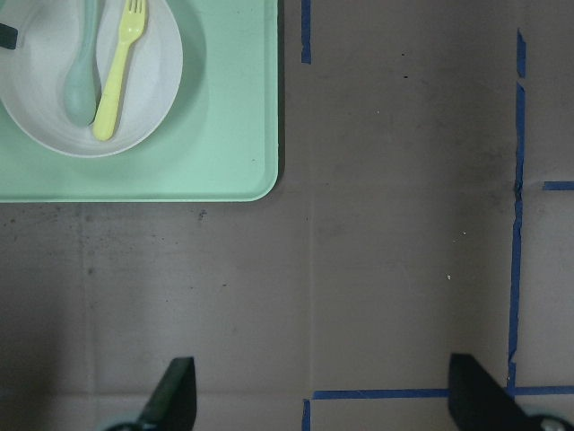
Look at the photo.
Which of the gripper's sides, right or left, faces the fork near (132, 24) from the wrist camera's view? left
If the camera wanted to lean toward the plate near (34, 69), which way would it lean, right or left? left
